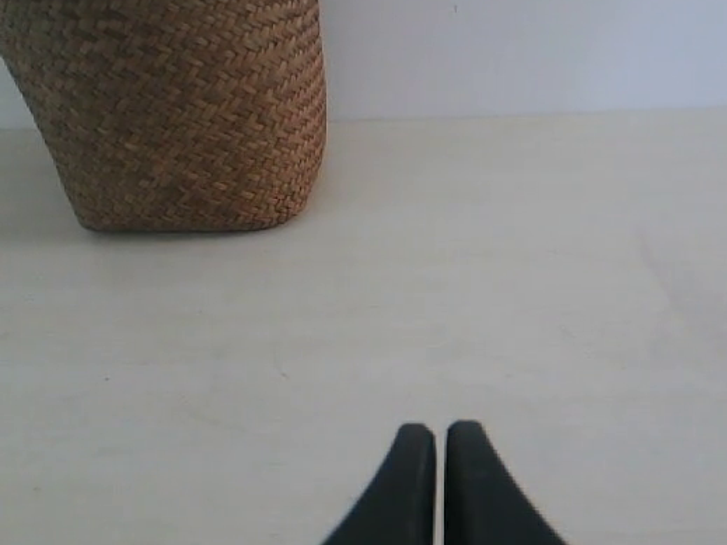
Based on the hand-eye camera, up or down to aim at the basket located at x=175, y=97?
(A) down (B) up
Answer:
B
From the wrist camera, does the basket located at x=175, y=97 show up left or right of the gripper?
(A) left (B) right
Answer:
A
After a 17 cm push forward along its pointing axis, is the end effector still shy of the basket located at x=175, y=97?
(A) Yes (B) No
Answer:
A
